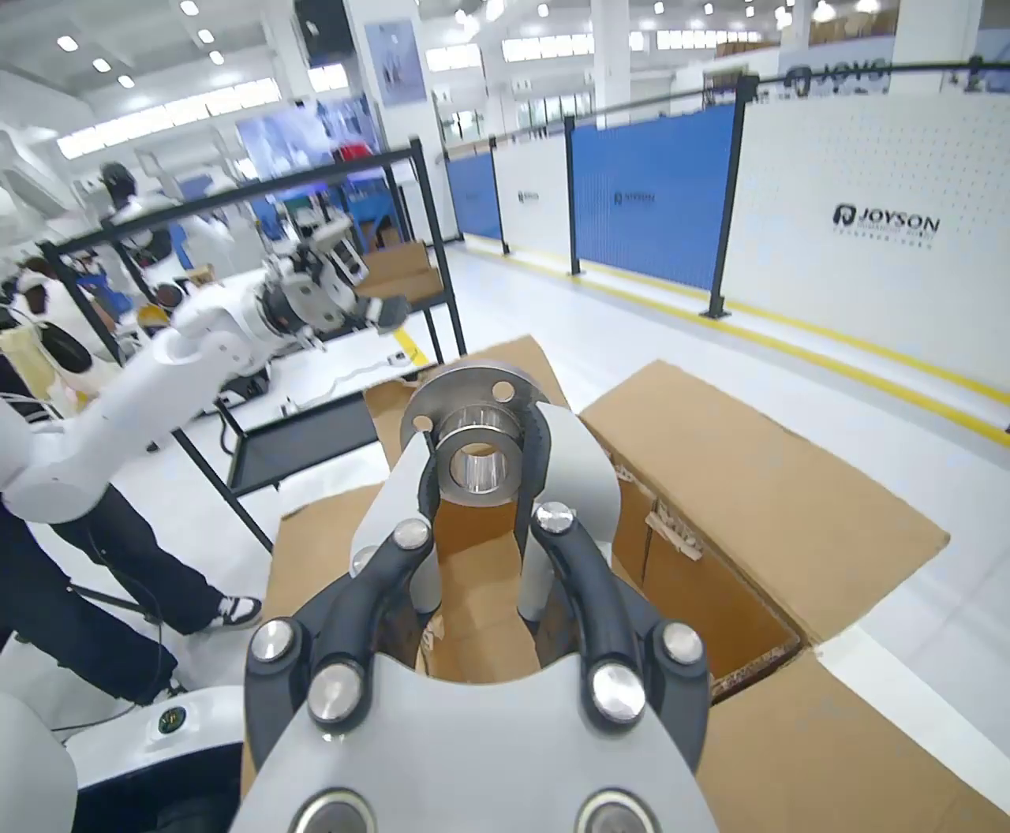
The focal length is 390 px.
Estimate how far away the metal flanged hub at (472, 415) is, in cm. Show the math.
Real size: about 4.7 cm
Opposite edges: (445, 499), (490, 362)
Size in the image = sqrt((490 - 445)^2 + (499 - 362)^2) = 144 px
Distance = focal length * real size / size in the image = 390 * 4.7 / 144 = 12.7 cm
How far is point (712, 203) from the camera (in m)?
2.028
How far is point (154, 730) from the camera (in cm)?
59.4
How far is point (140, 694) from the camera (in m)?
0.821
